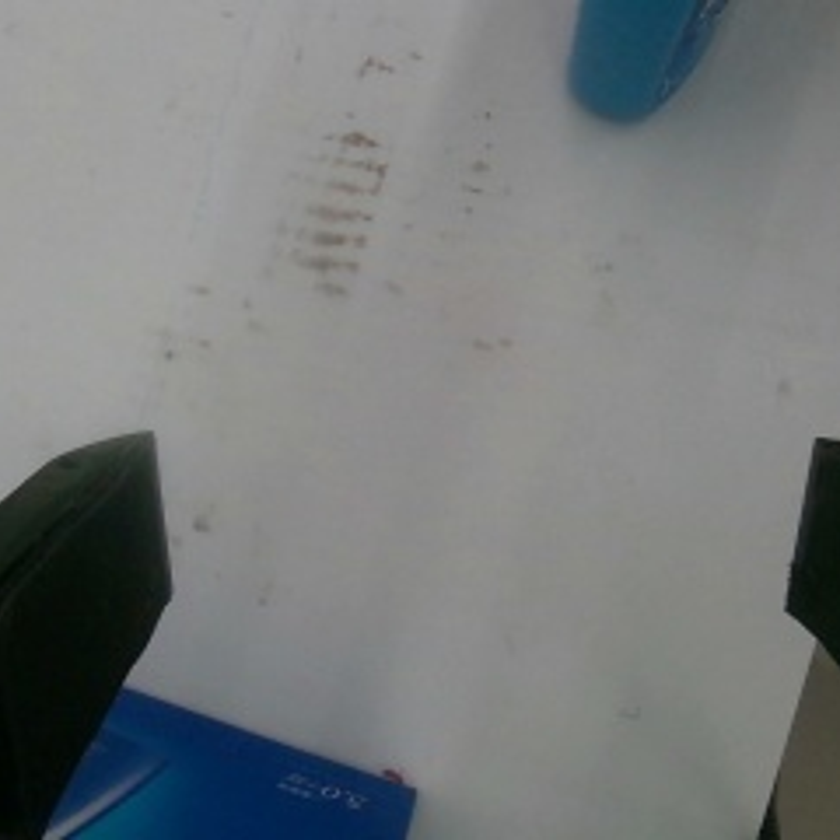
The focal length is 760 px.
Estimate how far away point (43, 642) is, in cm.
6.8
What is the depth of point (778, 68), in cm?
31.0
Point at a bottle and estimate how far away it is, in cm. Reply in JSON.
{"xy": [642, 54], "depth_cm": 26.8}
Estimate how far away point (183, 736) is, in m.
0.305
